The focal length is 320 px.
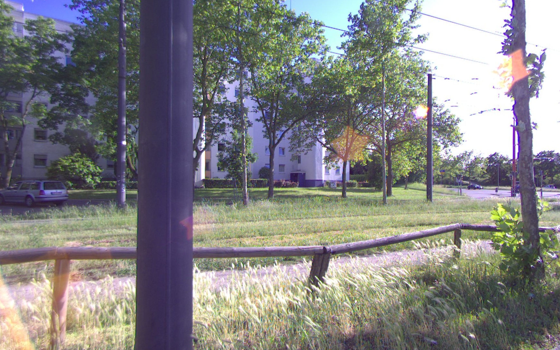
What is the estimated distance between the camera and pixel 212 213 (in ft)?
37.6

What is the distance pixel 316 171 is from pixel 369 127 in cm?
1977

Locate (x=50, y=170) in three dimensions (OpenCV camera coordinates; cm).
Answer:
(-2275, -40, 3230)

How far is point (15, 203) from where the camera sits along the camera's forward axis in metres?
18.4

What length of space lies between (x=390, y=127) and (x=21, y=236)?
97.7 feet

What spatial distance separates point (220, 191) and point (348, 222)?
76.2 ft

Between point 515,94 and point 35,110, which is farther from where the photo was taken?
point 35,110

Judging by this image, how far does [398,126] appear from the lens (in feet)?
110

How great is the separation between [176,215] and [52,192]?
11.8 m

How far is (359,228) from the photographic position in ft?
29.0

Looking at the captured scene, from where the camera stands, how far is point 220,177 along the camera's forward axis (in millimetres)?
41753

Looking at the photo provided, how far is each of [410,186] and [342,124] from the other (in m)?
25.2

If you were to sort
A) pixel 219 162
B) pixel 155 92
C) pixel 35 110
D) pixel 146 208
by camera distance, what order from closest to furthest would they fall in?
pixel 155 92 < pixel 146 208 < pixel 35 110 < pixel 219 162

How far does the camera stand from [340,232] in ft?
26.4

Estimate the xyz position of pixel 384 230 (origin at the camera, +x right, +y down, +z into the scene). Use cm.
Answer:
(287, 147, 862)

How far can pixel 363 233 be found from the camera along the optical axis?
795 cm

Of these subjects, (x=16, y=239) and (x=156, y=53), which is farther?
(x=16, y=239)

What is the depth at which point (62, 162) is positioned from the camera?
32.7 metres

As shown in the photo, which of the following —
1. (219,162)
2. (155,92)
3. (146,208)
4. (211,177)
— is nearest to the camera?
(155,92)

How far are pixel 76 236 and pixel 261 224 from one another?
4.37 meters

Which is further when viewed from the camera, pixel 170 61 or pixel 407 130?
pixel 407 130

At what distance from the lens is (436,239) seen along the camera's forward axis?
7359 mm

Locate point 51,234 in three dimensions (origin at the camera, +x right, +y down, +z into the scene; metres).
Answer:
(-5.38, 1.34, 7.68)
